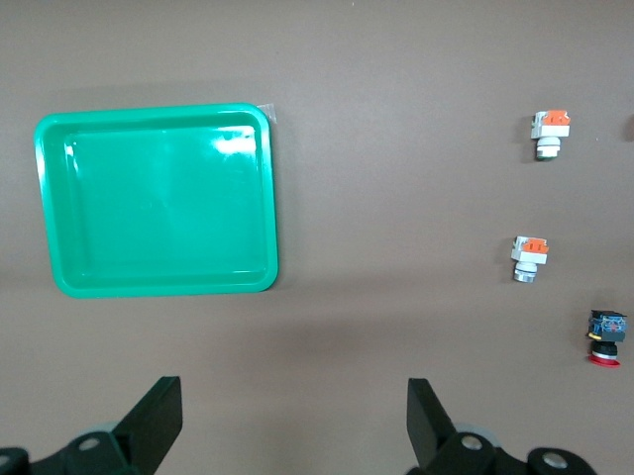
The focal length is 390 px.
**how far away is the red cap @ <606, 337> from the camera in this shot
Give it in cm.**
54.2cm.

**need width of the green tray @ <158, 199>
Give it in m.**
0.340m.

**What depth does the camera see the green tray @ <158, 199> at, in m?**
0.568m.

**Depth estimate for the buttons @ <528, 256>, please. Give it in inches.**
21.1in.

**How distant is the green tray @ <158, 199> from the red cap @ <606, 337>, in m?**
0.678m.

